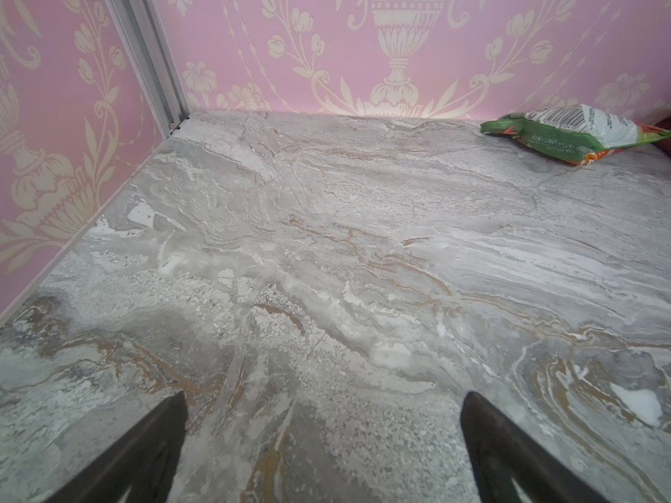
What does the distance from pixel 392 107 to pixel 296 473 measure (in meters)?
0.405

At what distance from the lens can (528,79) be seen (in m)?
0.365

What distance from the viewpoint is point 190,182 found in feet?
0.898

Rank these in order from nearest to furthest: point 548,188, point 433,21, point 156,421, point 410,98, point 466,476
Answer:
point 156,421, point 466,476, point 548,188, point 433,21, point 410,98

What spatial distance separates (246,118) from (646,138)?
0.437 metres

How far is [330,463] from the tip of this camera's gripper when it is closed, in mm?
61

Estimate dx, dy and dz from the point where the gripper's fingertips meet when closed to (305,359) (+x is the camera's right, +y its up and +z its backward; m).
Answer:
(-0.013, -0.010, -0.072)

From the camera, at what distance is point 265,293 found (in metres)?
0.195

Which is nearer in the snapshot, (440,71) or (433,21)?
(433,21)

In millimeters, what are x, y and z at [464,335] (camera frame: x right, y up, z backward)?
(79, -48, -179)

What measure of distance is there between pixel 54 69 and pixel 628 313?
50.6 cm

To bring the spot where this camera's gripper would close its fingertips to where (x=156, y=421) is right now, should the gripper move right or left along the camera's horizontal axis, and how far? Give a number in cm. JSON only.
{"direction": "left", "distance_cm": 4.5}

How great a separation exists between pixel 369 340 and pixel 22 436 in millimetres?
186

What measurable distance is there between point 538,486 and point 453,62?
0.411 meters

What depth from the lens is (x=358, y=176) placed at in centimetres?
28.6

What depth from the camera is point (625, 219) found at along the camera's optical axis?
0.251m

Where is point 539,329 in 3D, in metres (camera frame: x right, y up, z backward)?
(0.127, -0.046, -0.183)

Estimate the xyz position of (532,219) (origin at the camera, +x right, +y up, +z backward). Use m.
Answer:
(0.168, 0.026, -0.249)

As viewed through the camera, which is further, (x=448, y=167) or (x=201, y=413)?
(x=448, y=167)

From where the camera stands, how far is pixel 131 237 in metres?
0.225

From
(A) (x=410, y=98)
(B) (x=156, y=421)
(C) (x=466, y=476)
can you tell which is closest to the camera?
(B) (x=156, y=421)

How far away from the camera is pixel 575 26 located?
325 mm

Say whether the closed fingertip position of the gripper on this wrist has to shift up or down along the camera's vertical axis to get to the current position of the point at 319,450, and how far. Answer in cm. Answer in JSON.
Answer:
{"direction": "down", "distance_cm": 4.1}

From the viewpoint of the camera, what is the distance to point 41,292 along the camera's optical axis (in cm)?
19.0

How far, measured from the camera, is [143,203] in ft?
0.828

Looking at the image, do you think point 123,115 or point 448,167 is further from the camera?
point 123,115

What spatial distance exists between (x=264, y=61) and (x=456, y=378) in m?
0.405
